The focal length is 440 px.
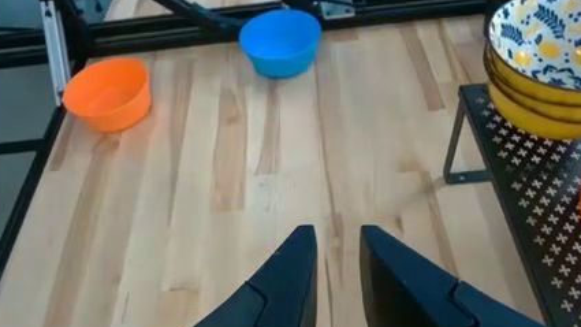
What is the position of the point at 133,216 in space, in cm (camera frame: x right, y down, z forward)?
(-18.5, 6.3, 52.9)

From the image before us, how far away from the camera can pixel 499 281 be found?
0.426 meters

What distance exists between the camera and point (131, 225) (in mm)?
522

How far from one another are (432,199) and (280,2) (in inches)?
17.24

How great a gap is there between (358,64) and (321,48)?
7.0 centimetres

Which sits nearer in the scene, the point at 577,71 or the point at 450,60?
the point at 577,71

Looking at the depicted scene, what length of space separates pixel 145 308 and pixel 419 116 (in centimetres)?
39.8

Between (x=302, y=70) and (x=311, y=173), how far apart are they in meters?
0.187

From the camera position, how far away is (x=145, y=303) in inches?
18.01

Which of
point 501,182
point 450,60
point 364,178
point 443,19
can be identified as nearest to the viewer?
point 501,182

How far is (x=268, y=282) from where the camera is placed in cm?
7.4

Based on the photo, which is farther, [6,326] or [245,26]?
[245,26]

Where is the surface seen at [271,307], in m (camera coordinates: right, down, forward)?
(-0.003, 0.021, 0.066)

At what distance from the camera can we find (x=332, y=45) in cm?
69.2

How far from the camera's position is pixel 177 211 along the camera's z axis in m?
0.527

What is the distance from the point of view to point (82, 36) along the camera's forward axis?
71.7 centimetres

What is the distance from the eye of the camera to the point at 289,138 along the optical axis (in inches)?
22.80

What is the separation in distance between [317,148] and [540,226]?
29.7cm

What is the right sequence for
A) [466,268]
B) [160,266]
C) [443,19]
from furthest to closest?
[443,19] > [160,266] > [466,268]

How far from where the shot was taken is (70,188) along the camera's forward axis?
0.568 metres

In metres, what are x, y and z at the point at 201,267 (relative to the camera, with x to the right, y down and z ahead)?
(-0.095, 0.111, 0.476)

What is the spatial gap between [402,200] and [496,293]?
0.137 meters

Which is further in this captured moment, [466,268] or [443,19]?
[443,19]
